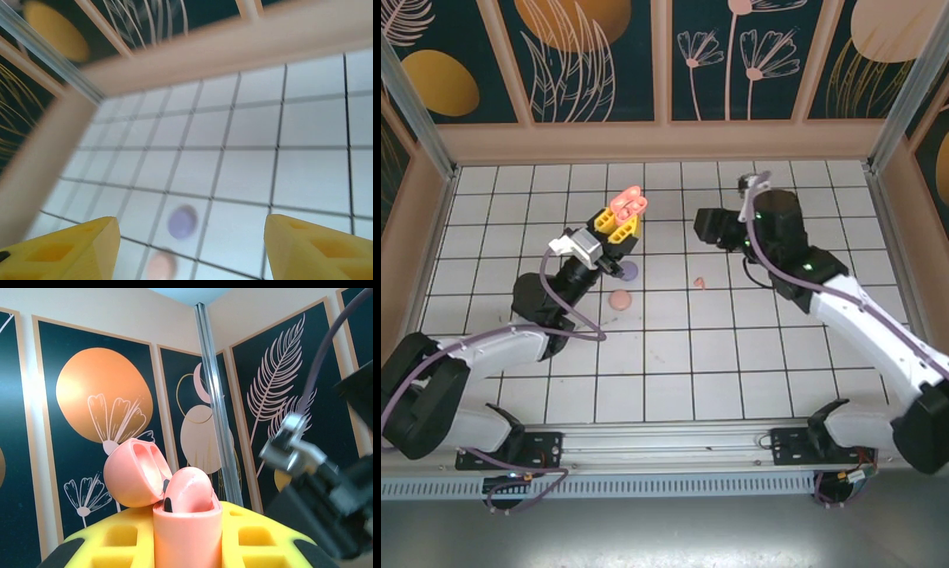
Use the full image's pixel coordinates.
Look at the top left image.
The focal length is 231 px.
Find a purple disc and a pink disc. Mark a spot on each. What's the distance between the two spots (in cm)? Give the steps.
Purple disc: at (182, 222), depth: about 37.9 cm
Pink disc: at (161, 265), depth: about 37.1 cm
Gap across the image: about 7.6 cm
Depth gap = 37.9 - 37.1 = 0.8 cm
Straight-line distance = sqrt(gap across the image^2 + depth gap^2) = sqrt(7.6^2 + 0.8^2) = 7.6 cm
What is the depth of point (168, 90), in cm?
64.0
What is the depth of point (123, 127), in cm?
65.2
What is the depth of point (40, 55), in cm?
69.4
